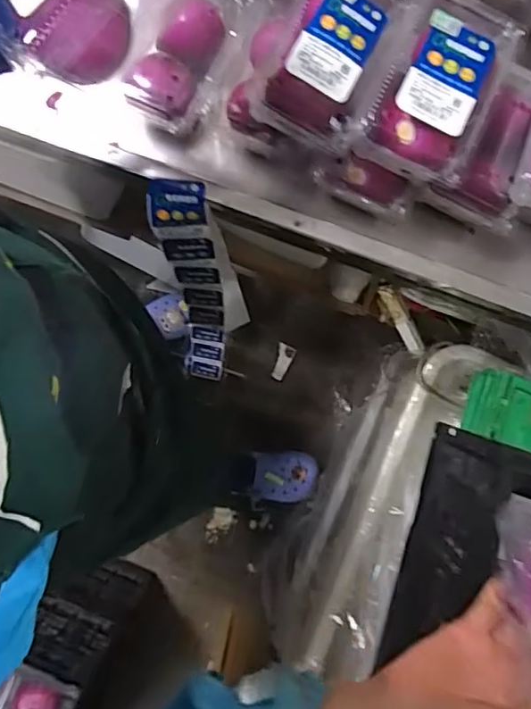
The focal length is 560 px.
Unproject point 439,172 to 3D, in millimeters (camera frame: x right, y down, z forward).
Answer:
(152, -161, 455)

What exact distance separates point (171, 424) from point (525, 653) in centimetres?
94.8

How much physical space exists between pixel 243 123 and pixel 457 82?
0.211m

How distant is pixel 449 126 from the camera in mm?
441

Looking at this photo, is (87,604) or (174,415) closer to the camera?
(87,604)

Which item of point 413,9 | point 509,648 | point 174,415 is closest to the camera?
point 509,648

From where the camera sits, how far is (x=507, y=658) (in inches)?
15.76

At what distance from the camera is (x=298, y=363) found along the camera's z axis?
1373 millimetres

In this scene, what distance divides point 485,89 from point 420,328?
525 mm

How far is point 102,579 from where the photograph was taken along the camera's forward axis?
126.3 centimetres

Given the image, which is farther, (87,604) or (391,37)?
(87,604)

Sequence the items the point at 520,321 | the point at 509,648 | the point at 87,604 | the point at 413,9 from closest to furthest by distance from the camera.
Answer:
the point at 509,648, the point at 413,9, the point at 520,321, the point at 87,604

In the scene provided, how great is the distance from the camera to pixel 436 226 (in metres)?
0.606

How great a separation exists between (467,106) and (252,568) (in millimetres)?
1143

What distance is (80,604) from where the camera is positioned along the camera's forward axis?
1.137 m

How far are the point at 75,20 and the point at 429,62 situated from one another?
11.54 inches

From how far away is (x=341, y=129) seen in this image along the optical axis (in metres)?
0.460

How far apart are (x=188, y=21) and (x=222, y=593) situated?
1.158 m

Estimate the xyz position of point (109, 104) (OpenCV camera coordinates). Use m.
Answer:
(-0.180, -0.293, 0.607)

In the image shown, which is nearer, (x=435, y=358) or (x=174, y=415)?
(x=435, y=358)

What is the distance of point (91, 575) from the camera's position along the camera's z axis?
1.258 metres

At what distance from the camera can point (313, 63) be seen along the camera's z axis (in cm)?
44.0

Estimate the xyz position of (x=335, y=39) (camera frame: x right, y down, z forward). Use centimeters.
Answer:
(6.2, -27.8, 44.0)
